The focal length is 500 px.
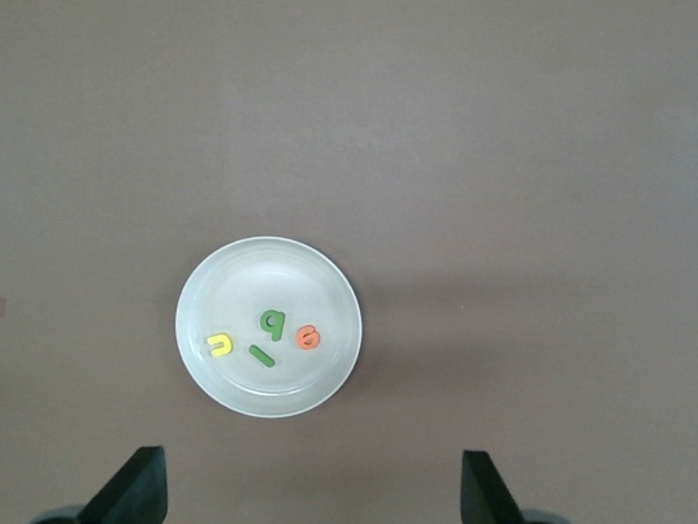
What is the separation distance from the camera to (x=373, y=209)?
54.2 cm

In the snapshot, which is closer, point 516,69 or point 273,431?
point 516,69

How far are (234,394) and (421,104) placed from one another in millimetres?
372

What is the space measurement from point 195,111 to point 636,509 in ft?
2.19

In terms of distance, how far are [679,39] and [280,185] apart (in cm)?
43.7

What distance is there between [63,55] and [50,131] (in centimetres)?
8.1

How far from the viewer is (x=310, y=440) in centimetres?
57.2

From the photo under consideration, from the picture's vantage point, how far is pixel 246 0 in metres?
0.52

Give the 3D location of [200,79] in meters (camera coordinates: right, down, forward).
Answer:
(-0.155, -0.190, 0.532)

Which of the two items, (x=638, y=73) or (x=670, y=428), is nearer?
(x=638, y=73)

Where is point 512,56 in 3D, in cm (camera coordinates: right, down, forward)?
(16.9, -21.1, 52.1)

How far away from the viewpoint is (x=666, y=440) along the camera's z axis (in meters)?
0.56

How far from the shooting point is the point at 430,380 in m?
0.56

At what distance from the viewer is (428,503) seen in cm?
57.6

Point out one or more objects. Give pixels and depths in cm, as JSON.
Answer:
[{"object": "beige plate", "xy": [285, 390], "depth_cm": 55.8}]

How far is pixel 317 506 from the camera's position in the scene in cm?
58.1

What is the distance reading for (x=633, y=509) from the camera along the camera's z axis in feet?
1.86
